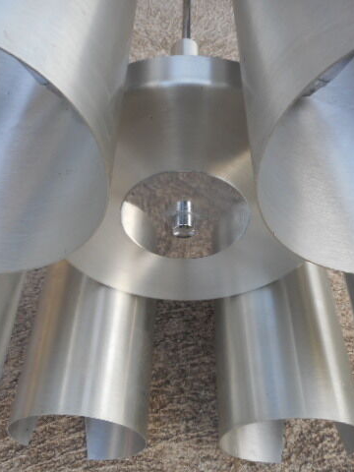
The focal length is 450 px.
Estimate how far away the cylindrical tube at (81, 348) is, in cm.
39.1
